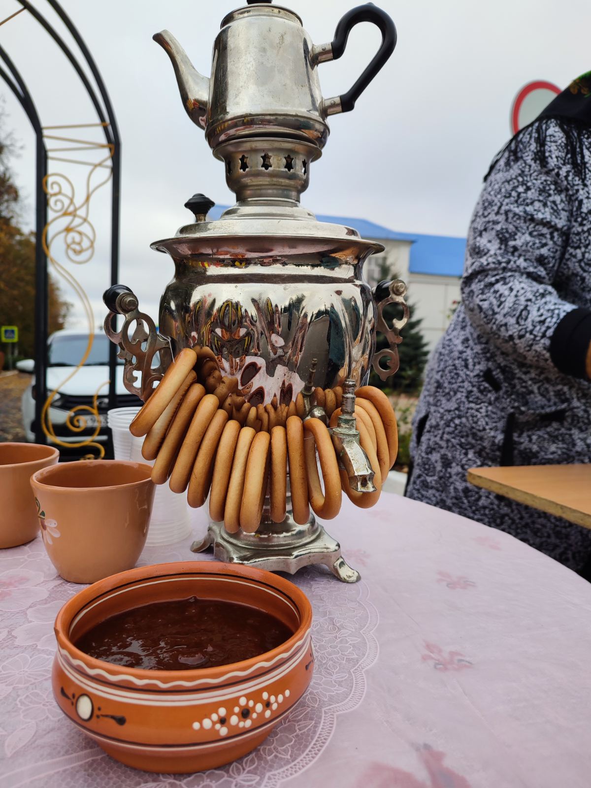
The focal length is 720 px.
Question: Depth to the brown clay cup at column 94, row 516, please. Measure in centimeters.
Answer: 58.1 cm

Question: Depth to the jacket sleeve, please. Measure in centimeters.
Answer: 98.2 cm

Question: Depth to the clay bowl at column 187, row 696, please. Measure in centimeters.
Answer: 39.0 cm

Question: Depth to pixel column 127, row 605, please. Measure in centimeters.
Answer: 48.2 cm

Question: Depth to pixel column 243, row 338, please. Measure in centimeters.
Answer: 61.7 cm

Question: Depth to pixel column 103, row 505, please. Measure in centimeters.
Answer: 58.1 cm

